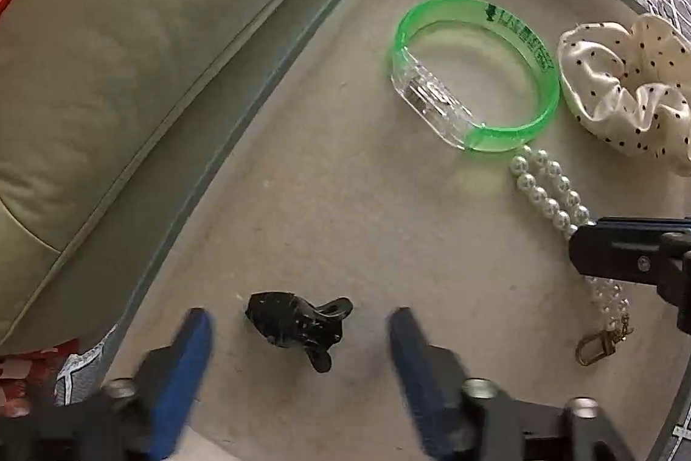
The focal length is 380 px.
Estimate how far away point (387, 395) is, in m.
0.125
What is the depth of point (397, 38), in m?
0.138
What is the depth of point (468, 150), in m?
0.138
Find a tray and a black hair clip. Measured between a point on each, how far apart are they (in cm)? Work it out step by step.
Tray: at (296, 198), depth ≈ 14.1 cm
Black hair clip: at (296, 326), depth ≈ 11.6 cm
Gap in the image plane ≈ 4.2 cm
Depth gap = 14.1 - 11.6 = 2.5 cm
Total distance = √(gap in the image plane² + depth gap²) = √(4.2² + 2.5²) = 4.9 cm
